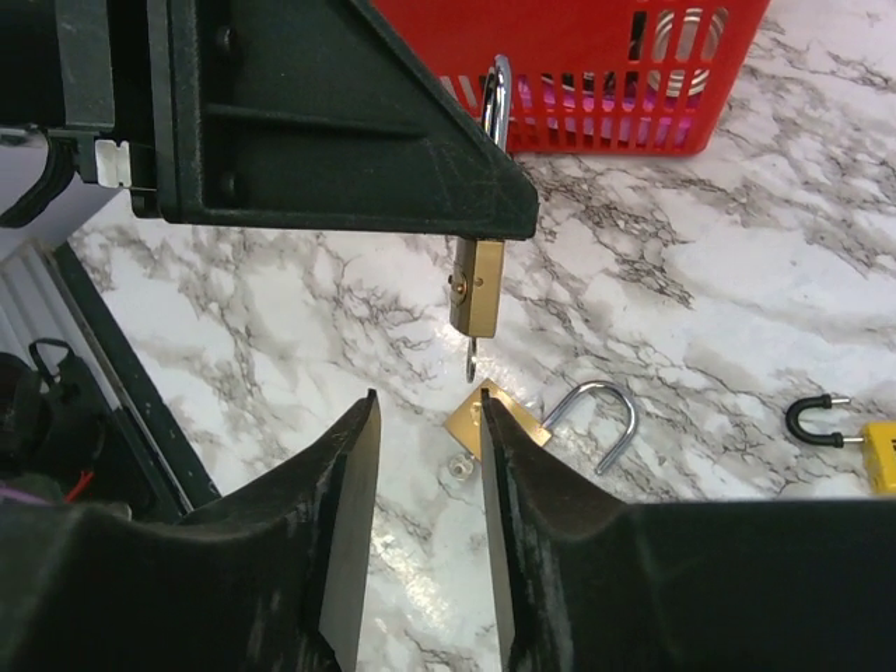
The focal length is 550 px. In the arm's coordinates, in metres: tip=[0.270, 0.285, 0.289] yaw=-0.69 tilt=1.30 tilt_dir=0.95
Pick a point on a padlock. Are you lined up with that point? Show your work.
Padlock: at (465, 420)
Where the gripper would land if it went straight down: (536, 516)
Gap right in the picture ≈ -0.047 m
Gap up in the picture ≈ 0.070 m
Picture right, in the arm's axes = (cos(yaw), sin(yaw)) = (cos(-0.69), sin(-0.69)) = (0.771, -0.637)
Picture up, in the arm's axes = (-sin(yaw), cos(yaw)) = (0.637, 0.771)
Move = gap right × picture right + gap up × picture up = -0.047 × (0.771, -0.637) + 0.070 × (0.637, 0.771) = (0.008, 0.084) m
New position = tip + move = (0.270, 0.285) + (0.008, 0.084) = (0.278, 0.369) m
Distance to move = √(0.008² + 0.084²) = 0.084 m
Lined up (within 0.02 m)? 0.084 ≥ 0.02, so no
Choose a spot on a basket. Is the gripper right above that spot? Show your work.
Basket: at (605, 84)
Where the gripper would land if it went straight down: (536, 516)
Gap right in the picture ≈ 0.084 m
Gap up in the picture ≈ 0.305 m
Picture right, in the arm's axes = (cos(yaw), sin(yaw)) = (cos(-0.69), sin(-0.69)) = (0.771, -0.637)
Picture up, in the arm's axes = (-sin(yaw), cos(yaw)) = (0.637, 0.771)
Move = gap right × picture right + gap up × picture up = 0.084 × (0.771, -0.637) + 0.305 × (0.637, 0.771) = (0.259, 0.182) m
New position = tip + move = (0.270, 0.285) + (0.259, 0.182) = (0.529, 0.467) m
Distance to move = √(0.259² + 0.182²) = 0.317 m
Lined up (within 0.02 m)? 0.317 ≥ 0.02, so no
